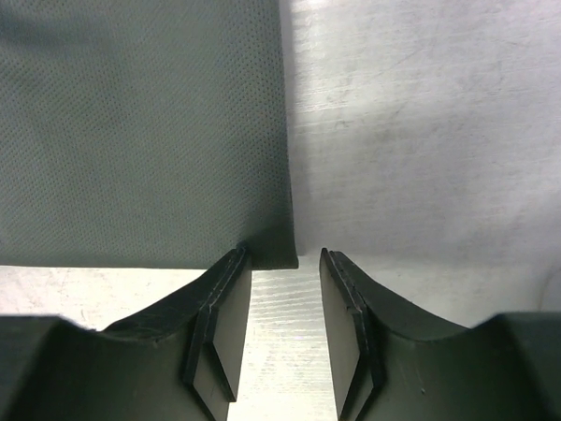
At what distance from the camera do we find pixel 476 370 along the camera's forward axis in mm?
36

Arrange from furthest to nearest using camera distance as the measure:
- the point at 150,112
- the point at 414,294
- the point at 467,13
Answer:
the point at 414,294
the point at 150,112
the point at 467,13

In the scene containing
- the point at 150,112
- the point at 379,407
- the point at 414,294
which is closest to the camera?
the point at 379,407

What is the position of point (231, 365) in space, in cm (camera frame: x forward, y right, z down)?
(10.6, -1.4, 4.4)

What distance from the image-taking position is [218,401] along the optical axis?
0.290ft

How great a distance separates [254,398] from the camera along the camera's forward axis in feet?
0.67

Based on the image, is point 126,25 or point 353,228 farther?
point 353,228

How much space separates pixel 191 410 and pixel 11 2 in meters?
0.14

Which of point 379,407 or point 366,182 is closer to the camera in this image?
point 379,407

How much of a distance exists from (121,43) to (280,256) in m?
0.10

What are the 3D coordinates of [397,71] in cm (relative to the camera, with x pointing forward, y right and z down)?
(12.6, 4.1, -4.8)

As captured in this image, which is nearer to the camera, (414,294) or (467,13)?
(467,13)

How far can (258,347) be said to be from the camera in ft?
0.62

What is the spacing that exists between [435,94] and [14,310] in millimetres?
231

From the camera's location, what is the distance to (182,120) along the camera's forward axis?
0.14 metres

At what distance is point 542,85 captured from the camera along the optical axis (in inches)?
4.78

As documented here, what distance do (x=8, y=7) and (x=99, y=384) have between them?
0.14m

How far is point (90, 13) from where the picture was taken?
0.12 metres

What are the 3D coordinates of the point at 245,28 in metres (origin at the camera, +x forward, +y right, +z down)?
(0.123, -0.012, -0.061)

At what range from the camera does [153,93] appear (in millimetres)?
137

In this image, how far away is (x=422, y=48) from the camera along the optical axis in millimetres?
122

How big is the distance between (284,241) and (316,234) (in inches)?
0.55
